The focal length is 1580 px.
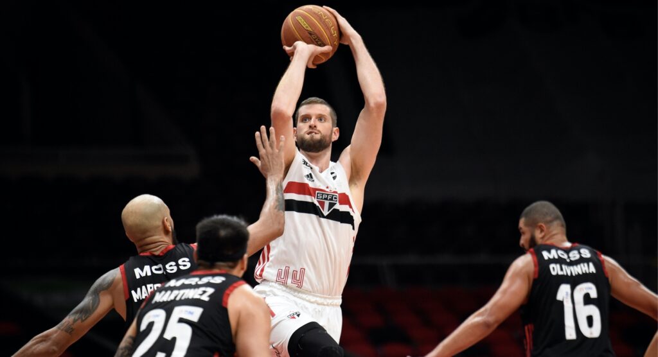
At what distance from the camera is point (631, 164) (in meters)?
35.4

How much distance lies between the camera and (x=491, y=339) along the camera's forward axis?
76.7 feet

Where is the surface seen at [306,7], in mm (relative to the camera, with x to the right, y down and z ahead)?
(-158, -1223, 11289)

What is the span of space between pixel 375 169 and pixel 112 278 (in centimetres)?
2771

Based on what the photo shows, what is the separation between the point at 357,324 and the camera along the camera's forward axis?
24.0m

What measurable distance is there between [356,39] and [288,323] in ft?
8.61

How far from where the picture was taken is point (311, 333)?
379 inches

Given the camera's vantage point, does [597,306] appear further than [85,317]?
Yes

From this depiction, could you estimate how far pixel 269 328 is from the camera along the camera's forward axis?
759cm

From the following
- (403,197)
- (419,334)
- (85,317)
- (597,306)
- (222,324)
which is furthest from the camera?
(403,197)

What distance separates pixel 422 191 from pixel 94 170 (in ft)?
25.4

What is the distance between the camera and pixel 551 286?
11.5 metres

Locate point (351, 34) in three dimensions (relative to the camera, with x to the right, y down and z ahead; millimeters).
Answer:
(165, -1046, 11461)

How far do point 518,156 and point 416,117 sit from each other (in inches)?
151

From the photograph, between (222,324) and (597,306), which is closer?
(222,324)

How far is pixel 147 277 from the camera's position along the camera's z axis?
9.76 m

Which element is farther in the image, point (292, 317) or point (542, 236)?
point (542, 236)

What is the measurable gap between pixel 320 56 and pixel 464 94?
30.0m

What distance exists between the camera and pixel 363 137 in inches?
444

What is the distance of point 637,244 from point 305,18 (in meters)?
20.8

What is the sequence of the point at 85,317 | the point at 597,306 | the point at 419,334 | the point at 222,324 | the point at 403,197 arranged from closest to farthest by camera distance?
1. the point at 222,324
2. the point at 85,317
3. the point at 597,306
4. the point at 419,334
5. the point at 403,197

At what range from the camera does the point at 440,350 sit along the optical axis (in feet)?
37.4

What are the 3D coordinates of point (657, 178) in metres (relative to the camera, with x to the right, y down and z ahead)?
(7.08, 0.01, 34.12)
